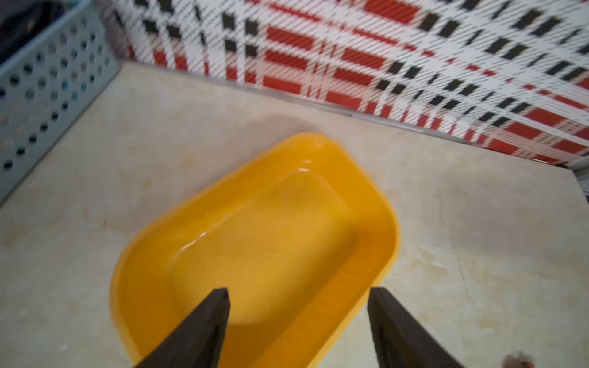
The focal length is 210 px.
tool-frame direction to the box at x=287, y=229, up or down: down
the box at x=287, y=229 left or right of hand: left
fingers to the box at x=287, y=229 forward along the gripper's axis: 141 millimeters
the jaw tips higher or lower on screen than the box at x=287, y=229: lower
